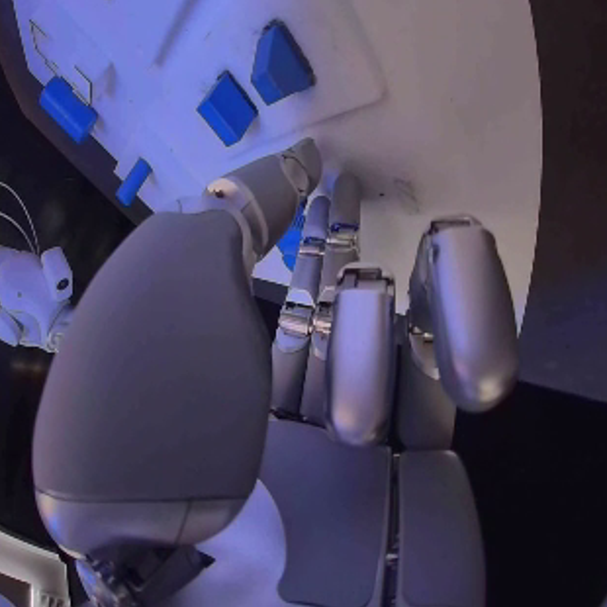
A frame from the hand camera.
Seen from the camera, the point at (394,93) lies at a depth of 0.08 m.
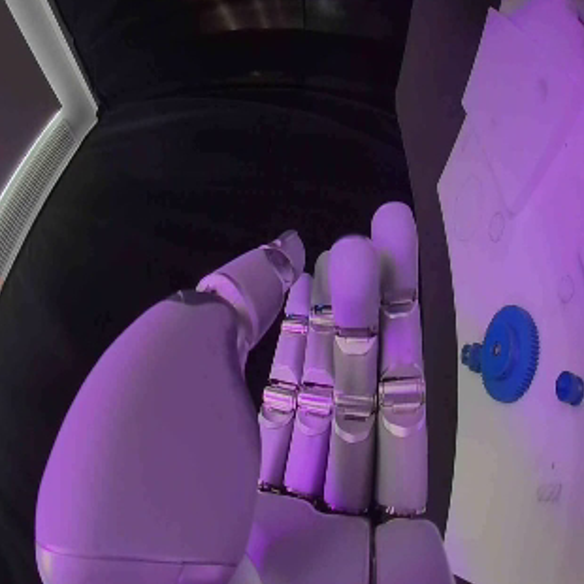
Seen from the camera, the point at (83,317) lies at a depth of 0.67 m.
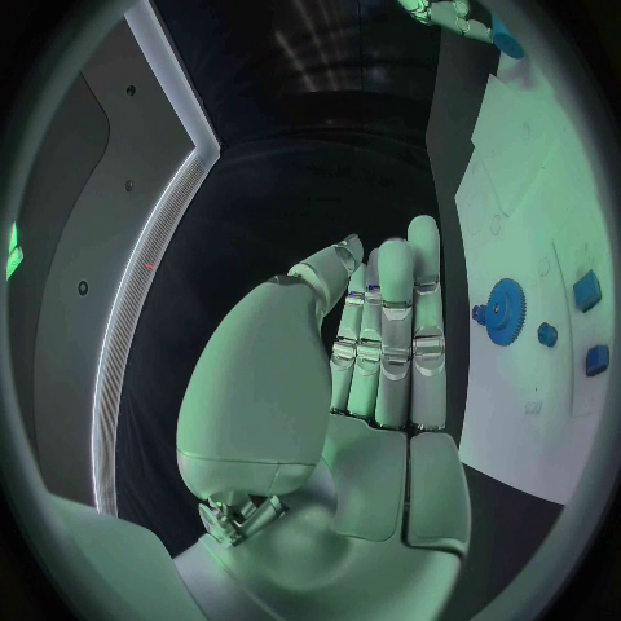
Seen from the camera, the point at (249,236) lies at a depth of 0.83 m.
